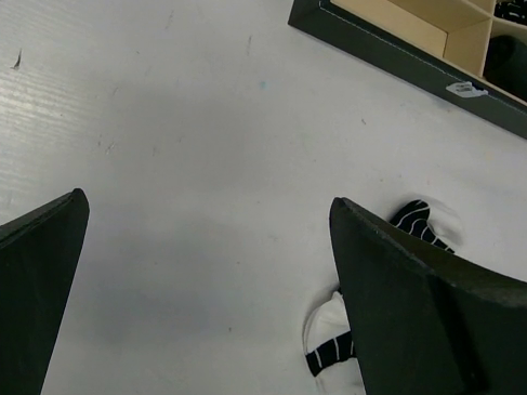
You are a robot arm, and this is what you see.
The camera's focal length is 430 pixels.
left or right for the sock at pixel (438, 229)
Right.
Tell me the along-axis distance from the gripper's tips to the sock at pixel (438, 229).
Roughly 4.9 inches.
